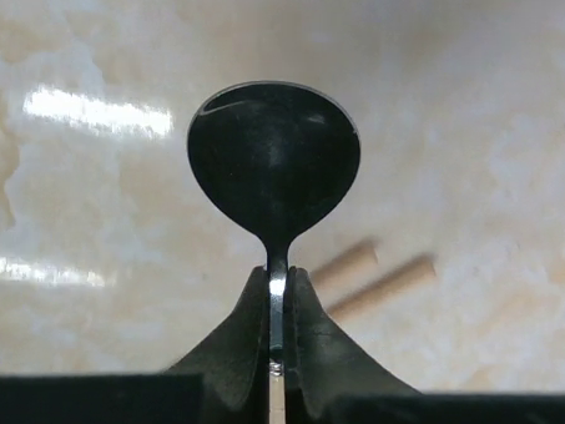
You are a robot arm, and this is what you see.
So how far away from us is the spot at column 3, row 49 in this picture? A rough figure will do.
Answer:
Maybe 14 centimetres.
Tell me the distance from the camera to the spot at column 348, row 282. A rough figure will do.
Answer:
Looks like 22 centimetres.
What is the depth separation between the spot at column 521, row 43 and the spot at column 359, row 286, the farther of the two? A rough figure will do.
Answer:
Just about 6 centimetres.
